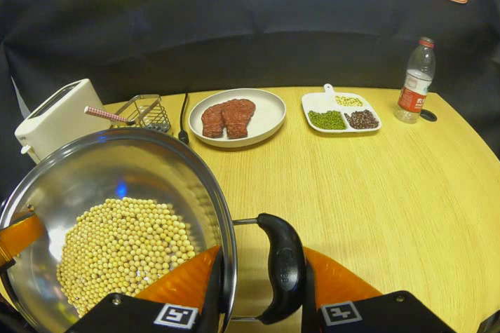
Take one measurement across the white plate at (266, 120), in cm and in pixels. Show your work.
True size: about 21.0 cm
Opposite edges: (188, 126), (285, 109)
Size in pixels = sqrt((285 - 188)^2 + (126 - 109)^2) = 98 px
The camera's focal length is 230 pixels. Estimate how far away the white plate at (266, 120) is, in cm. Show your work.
Distance = focal length * true size / size in pixels = 230 * 21.0 / 98 = 49.3 cm
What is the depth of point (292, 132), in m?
0.446
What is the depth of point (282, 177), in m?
0.364
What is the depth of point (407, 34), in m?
0.414
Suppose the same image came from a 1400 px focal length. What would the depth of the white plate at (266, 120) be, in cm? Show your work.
Distance = focal length * true size / size in pixels = 1400 * 21.0 / 98 = 300.0 cm
